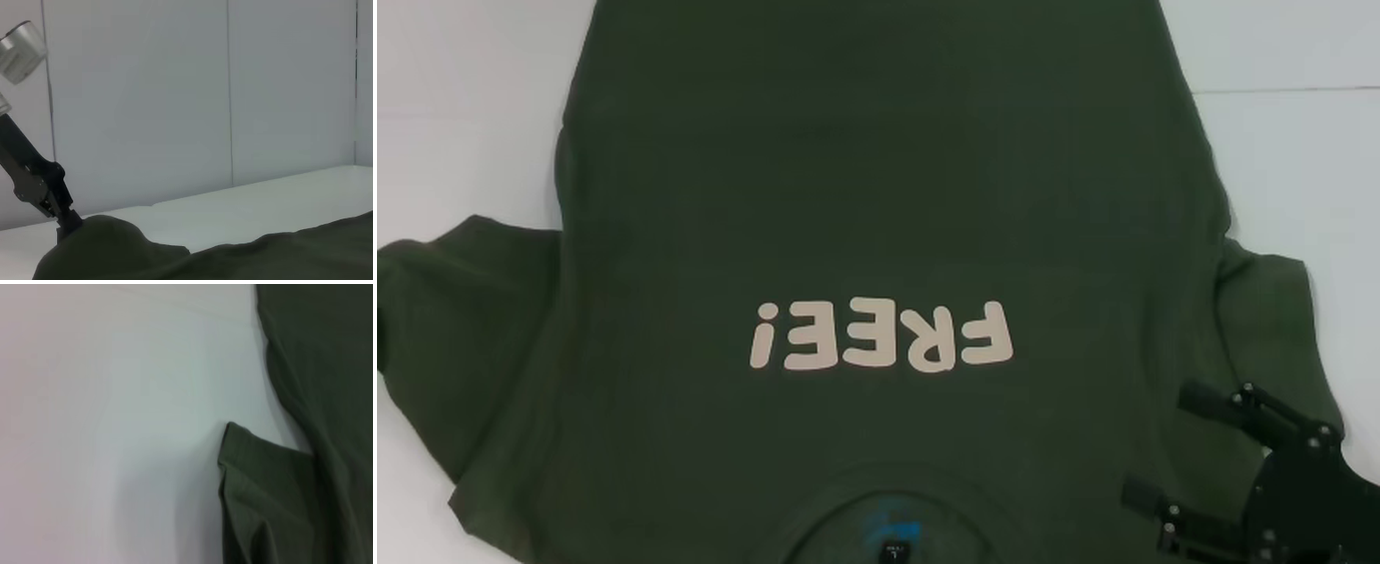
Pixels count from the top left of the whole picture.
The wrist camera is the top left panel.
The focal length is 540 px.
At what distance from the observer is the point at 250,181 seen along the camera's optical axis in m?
1.176

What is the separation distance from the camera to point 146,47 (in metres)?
1.011

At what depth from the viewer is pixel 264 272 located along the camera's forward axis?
58.0cm

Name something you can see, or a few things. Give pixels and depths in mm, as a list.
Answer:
- cloth [103,240]: 589 mm

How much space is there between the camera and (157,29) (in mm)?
1022

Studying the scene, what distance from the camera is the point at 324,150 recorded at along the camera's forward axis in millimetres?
1298

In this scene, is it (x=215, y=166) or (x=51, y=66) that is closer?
(x=51, y=66)

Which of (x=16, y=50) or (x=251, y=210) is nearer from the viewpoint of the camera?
(x=16, y=50)

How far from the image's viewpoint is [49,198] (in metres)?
0.631

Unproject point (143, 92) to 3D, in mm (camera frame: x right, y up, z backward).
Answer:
(-80, 89, -1011)

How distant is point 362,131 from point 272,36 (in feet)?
1.147

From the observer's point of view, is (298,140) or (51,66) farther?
(298,140)

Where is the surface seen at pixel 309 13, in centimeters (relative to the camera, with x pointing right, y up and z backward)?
(27.9, 28.7, -123.7)

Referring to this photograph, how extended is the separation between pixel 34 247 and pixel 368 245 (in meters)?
0.441

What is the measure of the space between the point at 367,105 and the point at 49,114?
77.5 cm

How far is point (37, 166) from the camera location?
62.5 cm

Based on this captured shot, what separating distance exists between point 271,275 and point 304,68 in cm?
76.2

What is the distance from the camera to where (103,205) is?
97.1cm
